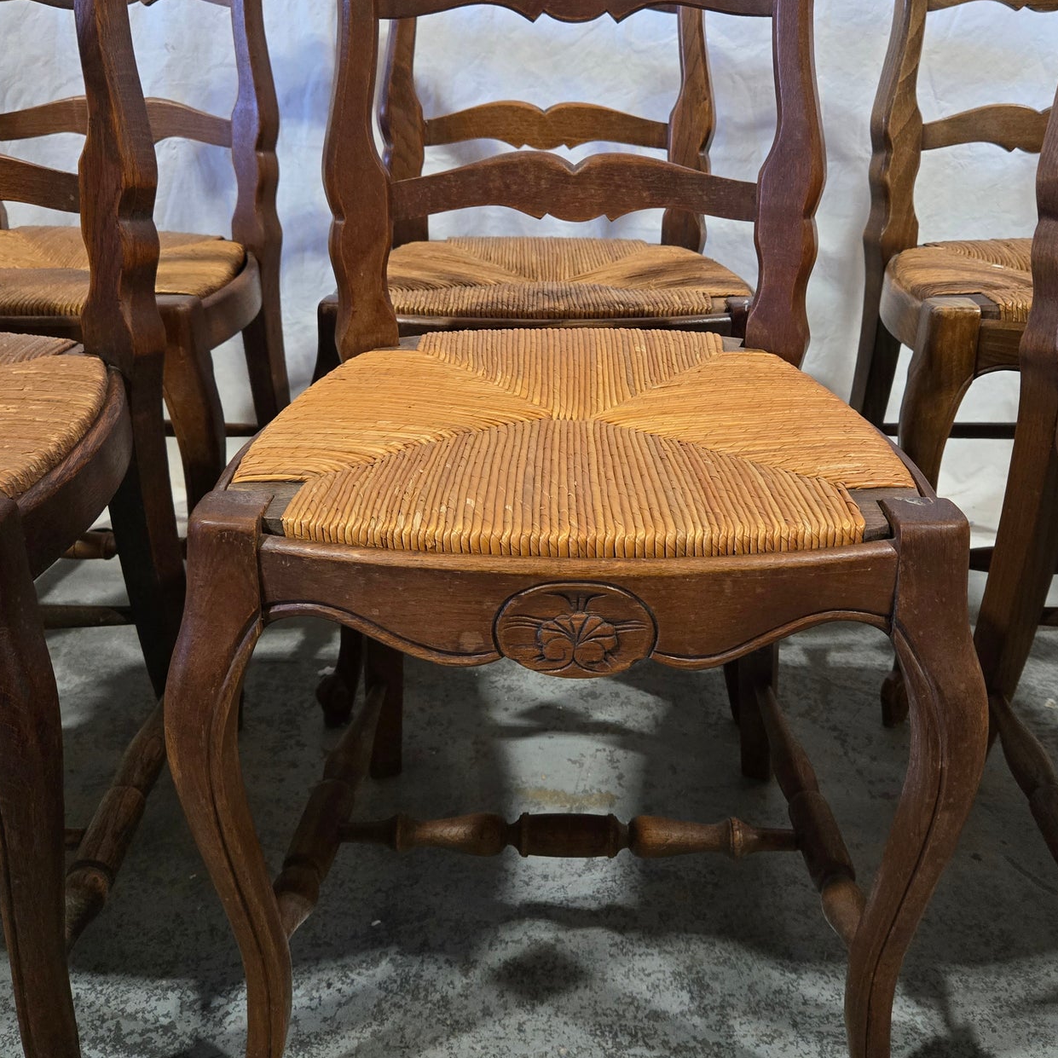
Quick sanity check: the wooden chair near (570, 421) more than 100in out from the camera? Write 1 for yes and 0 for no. 0
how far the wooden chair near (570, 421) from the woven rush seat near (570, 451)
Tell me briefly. 3.0in
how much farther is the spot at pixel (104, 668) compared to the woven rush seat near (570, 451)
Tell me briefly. Approximately 26.7in.
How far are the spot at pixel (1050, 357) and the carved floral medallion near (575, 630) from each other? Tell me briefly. 20.1in
